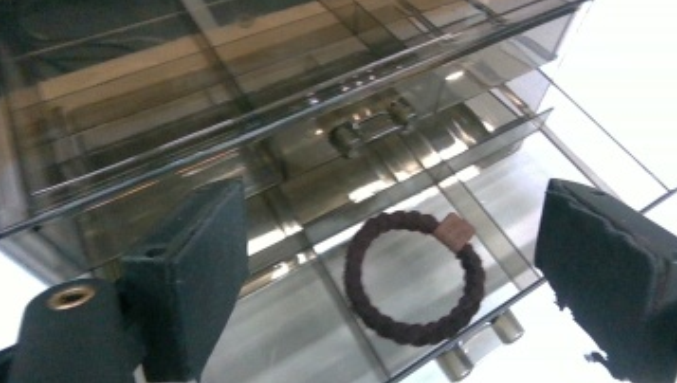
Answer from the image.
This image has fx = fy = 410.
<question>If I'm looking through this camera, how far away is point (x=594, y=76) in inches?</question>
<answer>Approximately 11.7 inches.</answer>
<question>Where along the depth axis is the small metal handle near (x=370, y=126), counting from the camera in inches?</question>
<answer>Approximately 5.9 inches.</answer>
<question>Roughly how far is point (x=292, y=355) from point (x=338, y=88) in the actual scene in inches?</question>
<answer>Approximately 4.8 inches.</answer>
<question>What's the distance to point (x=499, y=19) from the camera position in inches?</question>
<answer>Approximately 6.5 inches.</answer>
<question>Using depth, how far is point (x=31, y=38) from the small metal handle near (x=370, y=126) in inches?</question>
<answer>Approximately 6.5 inches.</answer>
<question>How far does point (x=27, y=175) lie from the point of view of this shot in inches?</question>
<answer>Approximately 4.9 inches.</answer>
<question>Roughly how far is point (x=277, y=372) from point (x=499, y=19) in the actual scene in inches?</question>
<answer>Approximately 7.0 inches.</answer>
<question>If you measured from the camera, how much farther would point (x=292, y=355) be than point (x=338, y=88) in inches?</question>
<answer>Approximately 1.8 inches.</answer>
